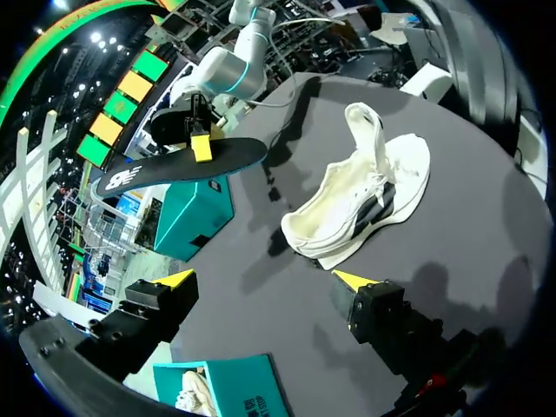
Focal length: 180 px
the spot at column 224, row 121 vs the spot at column 200, row 160, which is further away
=> Probably the spot at column 224, row 121.
I'd like the distance from the camera to the spot at column 124, row 259. No need to be exact.
=> Estimated at 15 feet.
What is the depth value of the spot at column 124, row 238? No need to be exact.
=> Its depth is about 14 feet.
depth of the spot at column 160, row 195
No need to be exact.
=> 14 feet from the camera.
The spot at column 379, row 224 is less than 1 foot from camera, true? (Y/N)
=> Y
What's the straight distance from the spot at column 160, row 195 over to the spot at column 124, row 259? No need to be exact.
=> That's roughly 9 feet.
Would you say the spot at column 170, row 289 lies more than 0.14 feet from where the camera is? (Y/N)
=> Y
